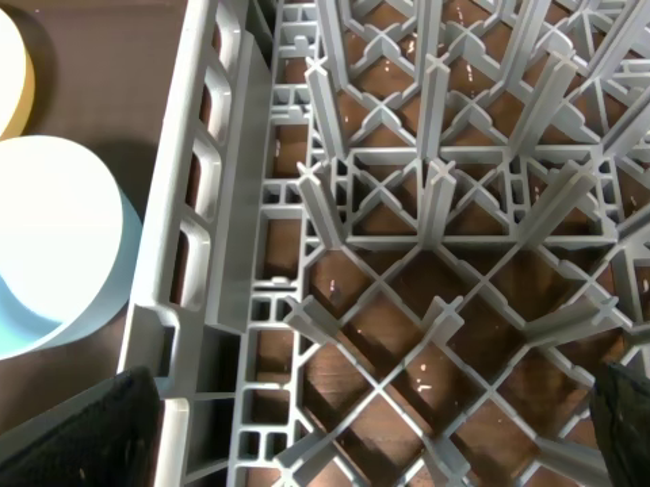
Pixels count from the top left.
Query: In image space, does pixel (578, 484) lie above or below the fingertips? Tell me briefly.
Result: In the photo, pixel (578, 484) is below the fingertips.
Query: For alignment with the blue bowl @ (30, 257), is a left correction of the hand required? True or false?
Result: True
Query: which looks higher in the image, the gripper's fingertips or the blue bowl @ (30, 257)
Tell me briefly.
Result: In the image, the blue bowl @ (30, 257) appears higher than the gripper's fingertips.
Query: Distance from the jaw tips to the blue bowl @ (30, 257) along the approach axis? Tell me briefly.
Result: Something like 0.167 meters.
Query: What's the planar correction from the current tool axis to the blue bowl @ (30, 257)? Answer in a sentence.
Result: Move the gripper 0.208 meters to the left and 0.049 meters down.
